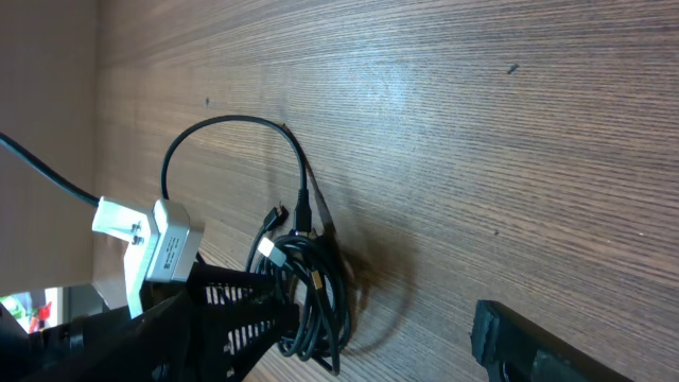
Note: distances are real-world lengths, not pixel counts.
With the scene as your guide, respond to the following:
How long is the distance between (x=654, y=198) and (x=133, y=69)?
708 mm

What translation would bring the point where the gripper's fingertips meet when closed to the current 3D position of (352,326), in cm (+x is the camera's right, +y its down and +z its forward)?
(1.4, 7.8, 19.1)

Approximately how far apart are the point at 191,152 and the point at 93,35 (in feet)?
1.663

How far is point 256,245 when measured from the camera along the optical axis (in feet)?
1.192

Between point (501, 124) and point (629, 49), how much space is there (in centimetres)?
6.5

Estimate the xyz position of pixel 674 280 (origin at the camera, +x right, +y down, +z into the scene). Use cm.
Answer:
(15.5, 4.1, 15.7)

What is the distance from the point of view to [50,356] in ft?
0.633

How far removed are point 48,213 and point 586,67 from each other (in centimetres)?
95.7

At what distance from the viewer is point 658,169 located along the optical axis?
6.23 inches

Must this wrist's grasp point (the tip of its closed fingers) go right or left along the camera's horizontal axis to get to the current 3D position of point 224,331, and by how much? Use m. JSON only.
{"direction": "left", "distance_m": 0.070}

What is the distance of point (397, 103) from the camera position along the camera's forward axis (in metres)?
0.250

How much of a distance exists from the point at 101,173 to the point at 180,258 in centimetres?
70.6

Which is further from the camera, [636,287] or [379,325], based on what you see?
[379,325]

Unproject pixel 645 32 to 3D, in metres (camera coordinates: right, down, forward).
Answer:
(0.145, -0.074, 0.160)

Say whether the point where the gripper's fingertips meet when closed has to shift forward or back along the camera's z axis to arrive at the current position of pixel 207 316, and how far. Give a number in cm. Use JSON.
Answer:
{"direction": "forward", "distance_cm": 11.7}

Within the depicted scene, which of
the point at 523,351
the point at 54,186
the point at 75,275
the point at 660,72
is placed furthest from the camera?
the point at 75,275

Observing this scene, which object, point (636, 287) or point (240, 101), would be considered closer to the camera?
point (636, 287)

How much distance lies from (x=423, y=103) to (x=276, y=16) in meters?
0.191

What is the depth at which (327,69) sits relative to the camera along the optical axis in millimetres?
294

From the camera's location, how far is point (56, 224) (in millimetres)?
761

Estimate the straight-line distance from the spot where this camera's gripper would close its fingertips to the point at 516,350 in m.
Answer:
0.044

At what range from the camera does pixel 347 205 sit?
0.284 metres

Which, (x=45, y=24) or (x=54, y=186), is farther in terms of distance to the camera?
(x=54, y=186)

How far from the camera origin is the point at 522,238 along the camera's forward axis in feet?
0.649

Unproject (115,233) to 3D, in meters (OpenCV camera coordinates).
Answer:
(-0.133, 0.026, 0.206)

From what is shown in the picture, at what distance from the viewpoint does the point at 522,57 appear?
0.637 feet

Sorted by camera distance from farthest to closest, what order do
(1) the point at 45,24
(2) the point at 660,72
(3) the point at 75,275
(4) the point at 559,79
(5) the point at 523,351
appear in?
(3) the point at 75,275 > (1) the point at 45,24 > (4) the point at 559,79 > (2) the point at 660,72 > (5) the point at 523,351
